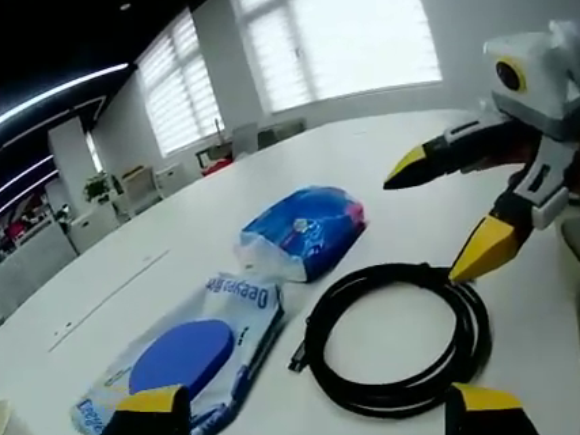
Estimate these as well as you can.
How broad is the blue pouch @ (304, 234)? -> 3.5 inches
So how far away from us is the blue pouch @ (304, 234) in this picture? -> 11.7 inches
